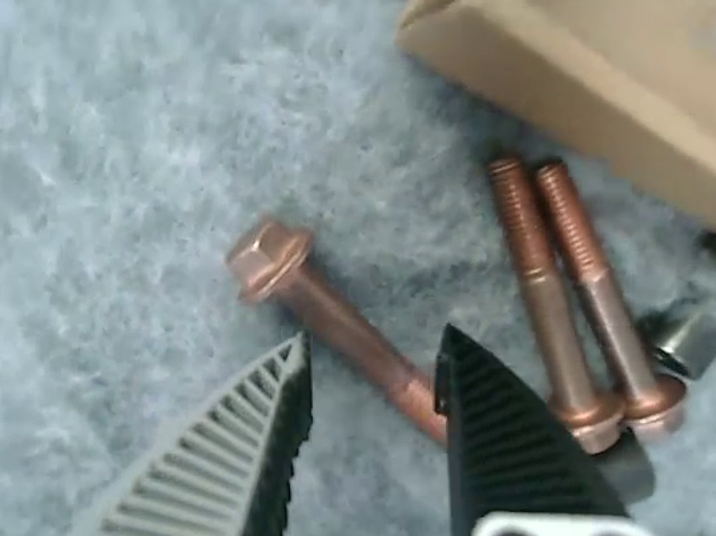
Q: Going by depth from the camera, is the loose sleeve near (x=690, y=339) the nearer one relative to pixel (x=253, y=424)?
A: no
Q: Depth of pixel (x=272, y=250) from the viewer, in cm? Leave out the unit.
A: 13.1
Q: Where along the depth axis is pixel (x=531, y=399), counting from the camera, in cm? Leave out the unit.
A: 10.6
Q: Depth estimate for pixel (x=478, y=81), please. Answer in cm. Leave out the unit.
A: 13.4
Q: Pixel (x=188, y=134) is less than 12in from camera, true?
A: yes
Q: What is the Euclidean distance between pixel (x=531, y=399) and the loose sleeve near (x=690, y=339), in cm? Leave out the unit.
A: 6.5
